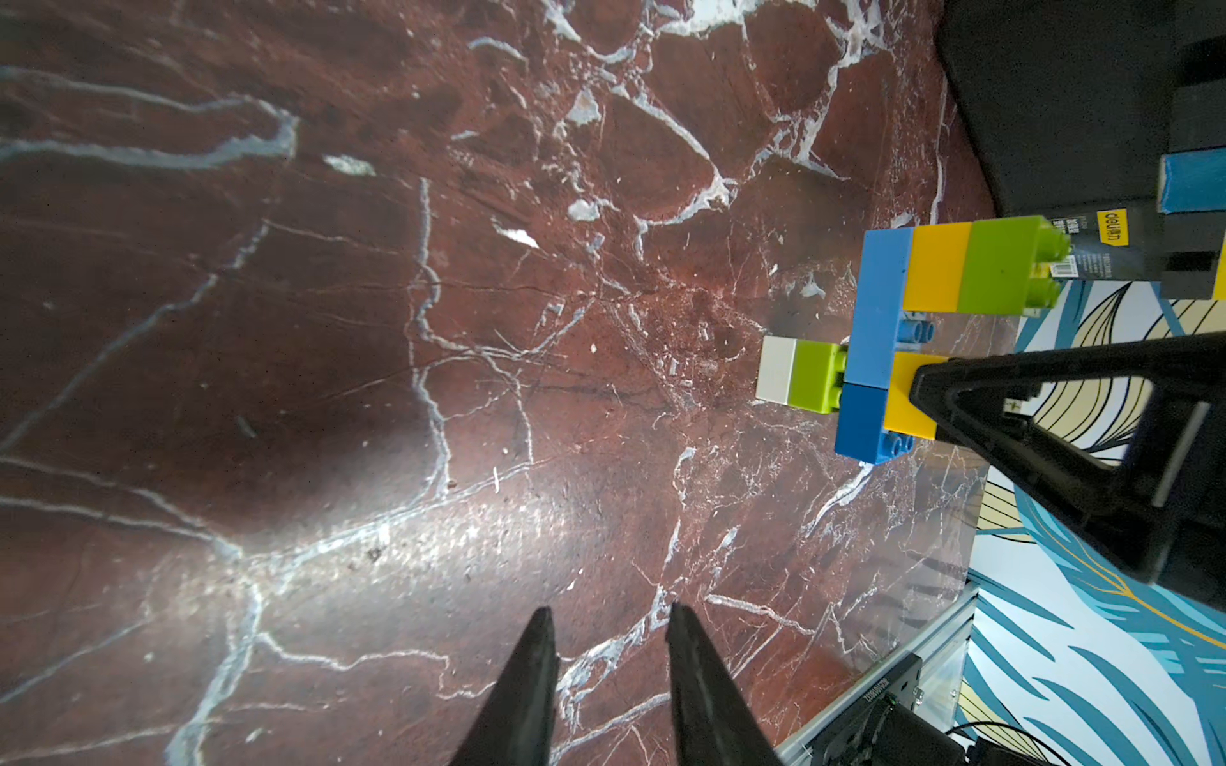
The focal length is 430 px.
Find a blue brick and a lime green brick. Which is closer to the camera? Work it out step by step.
Blue brick: at (862, 442), depth: about 20.0 cm
Lime green brick: at (1015, 246), depth: about 16.1 cm
Compare the depths: 16.1 < 20.0
Closer to the camera: lime green brick
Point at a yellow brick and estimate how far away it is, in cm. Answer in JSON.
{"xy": [938, 246], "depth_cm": 17.7}
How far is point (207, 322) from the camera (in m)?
0.10
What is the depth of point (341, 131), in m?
0.11
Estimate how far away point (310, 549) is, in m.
0.12
